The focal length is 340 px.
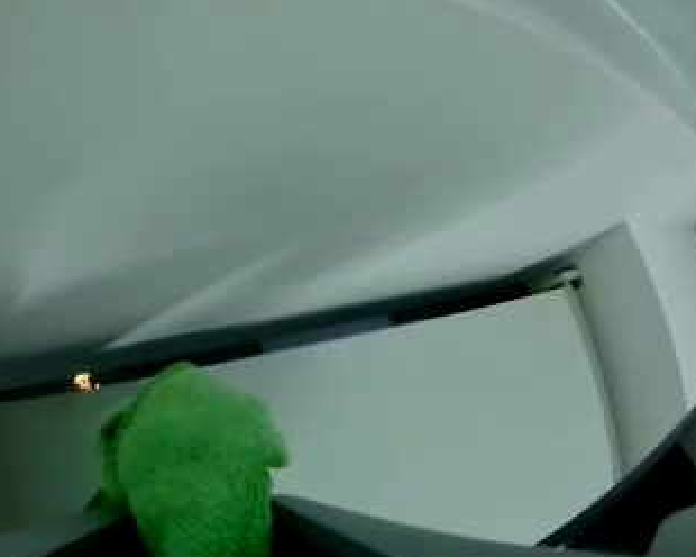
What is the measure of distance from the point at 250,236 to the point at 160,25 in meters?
0.174

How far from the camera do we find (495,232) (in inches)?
17.65

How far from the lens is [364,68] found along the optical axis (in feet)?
0.560

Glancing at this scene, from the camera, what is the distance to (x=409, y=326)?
1.725ft

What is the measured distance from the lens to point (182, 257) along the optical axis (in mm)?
251

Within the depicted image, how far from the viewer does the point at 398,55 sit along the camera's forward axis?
6.75 inches

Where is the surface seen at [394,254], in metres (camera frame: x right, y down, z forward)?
(0.051, -0.026, 0.399)

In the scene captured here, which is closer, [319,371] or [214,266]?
[214,266]

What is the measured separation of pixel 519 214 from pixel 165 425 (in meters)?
0.449

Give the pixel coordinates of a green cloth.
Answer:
(200, 486)

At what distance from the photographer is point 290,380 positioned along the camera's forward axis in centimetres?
42.5

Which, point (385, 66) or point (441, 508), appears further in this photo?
point (441, 508)

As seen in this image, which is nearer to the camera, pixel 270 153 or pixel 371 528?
pixel 371 528

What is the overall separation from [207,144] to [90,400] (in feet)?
1.267

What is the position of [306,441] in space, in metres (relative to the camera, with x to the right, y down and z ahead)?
(-0.042, 0.202, 0.398)

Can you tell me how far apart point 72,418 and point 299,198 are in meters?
0.401

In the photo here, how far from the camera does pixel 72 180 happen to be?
14.1 cm

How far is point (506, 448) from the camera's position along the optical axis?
50.6 centimetres
